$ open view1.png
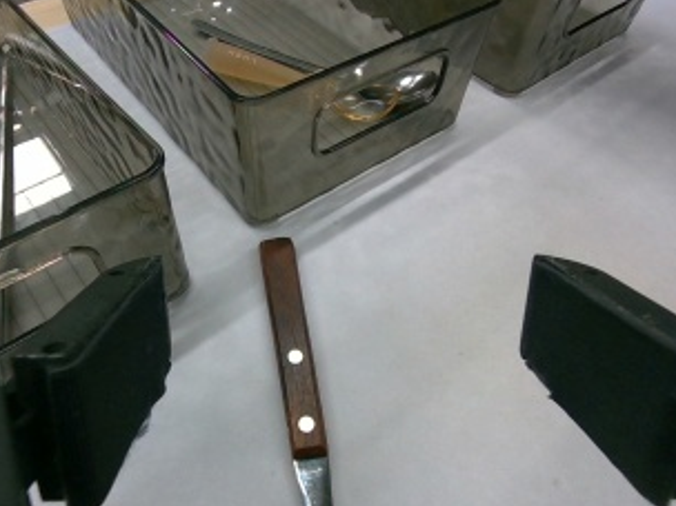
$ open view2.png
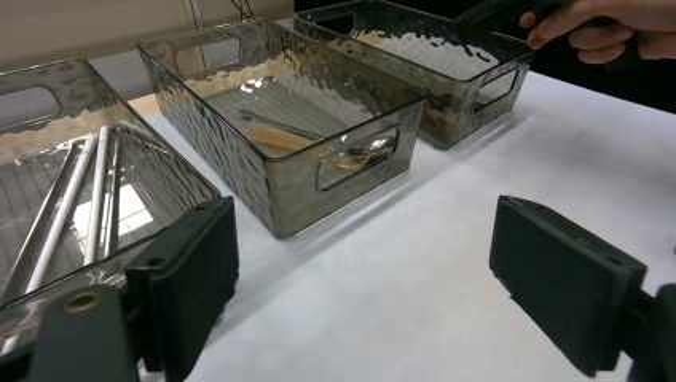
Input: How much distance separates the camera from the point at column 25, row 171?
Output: About 31.0 cm.
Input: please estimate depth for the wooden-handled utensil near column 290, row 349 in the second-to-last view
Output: About 19.2 cm.
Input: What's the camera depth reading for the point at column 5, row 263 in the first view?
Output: About 13.5 cm.
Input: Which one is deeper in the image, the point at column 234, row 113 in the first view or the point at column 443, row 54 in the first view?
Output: The point at column 443, row 54 in the first view.
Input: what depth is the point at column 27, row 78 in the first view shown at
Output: About 28.4 cm.
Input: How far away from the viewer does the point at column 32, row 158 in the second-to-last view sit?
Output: About 25.3 cm.
